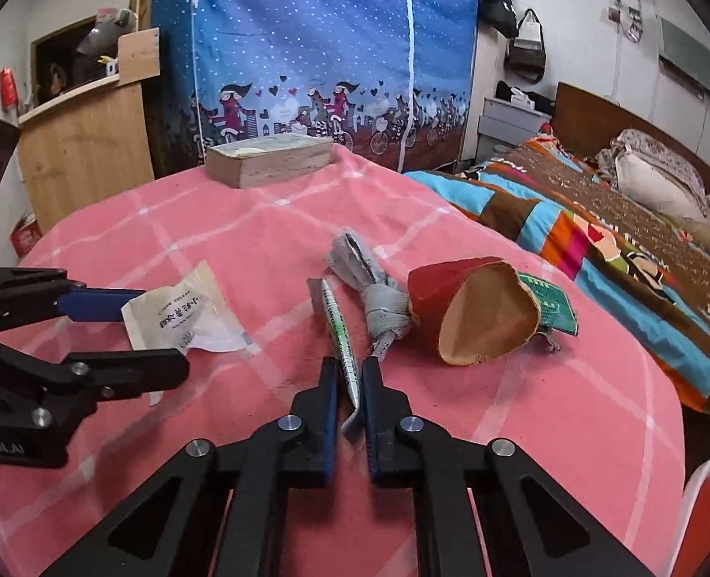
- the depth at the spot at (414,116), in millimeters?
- 1047 millimeters.
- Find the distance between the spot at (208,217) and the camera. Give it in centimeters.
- 21.4 centimeters.
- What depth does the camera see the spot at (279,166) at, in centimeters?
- 28.1 centimeters.
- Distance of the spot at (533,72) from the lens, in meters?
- 1.478 meters.
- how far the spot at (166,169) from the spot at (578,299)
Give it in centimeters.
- 111.8 centimeters.
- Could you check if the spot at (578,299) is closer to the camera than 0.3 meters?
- Yes.
